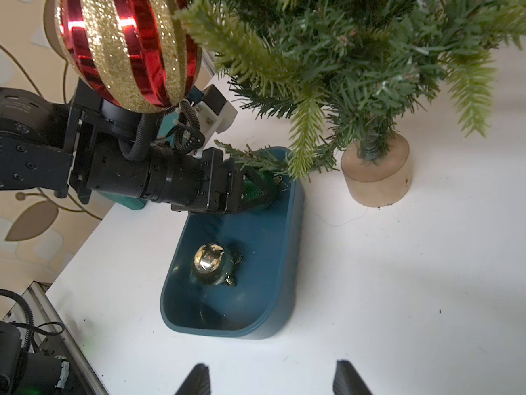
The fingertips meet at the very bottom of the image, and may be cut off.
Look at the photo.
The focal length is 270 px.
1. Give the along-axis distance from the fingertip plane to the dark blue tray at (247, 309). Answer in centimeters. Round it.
21 cm
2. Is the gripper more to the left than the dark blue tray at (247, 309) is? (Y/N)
N
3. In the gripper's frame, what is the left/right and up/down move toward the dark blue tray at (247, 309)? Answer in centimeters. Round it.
left 3 cm; down 16 cm
